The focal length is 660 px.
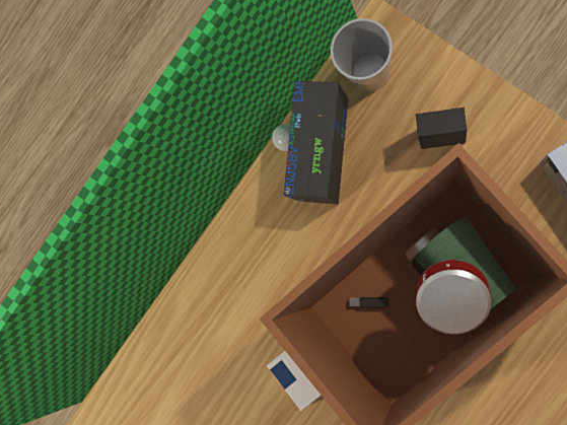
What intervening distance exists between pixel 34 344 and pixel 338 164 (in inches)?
20.03

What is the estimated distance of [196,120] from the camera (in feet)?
3.126

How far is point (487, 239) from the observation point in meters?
0.908

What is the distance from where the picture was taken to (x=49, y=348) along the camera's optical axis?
102.8 centimetres

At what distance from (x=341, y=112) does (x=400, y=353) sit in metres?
0.353

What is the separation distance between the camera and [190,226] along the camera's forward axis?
3.910ft

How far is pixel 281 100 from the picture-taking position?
1.174m

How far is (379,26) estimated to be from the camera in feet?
2.833

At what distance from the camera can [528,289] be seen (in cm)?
87.8

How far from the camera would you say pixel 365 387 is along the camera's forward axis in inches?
34.35

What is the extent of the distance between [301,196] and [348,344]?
0.755 ft

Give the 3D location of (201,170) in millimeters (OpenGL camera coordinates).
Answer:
(-132, 67, -1079)

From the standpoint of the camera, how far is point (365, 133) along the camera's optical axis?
3.169ft

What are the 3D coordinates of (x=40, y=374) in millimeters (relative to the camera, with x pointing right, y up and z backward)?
(-380, -255, -1061)

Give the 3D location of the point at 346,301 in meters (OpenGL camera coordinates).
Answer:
(0.091, -0.130, -0.951)
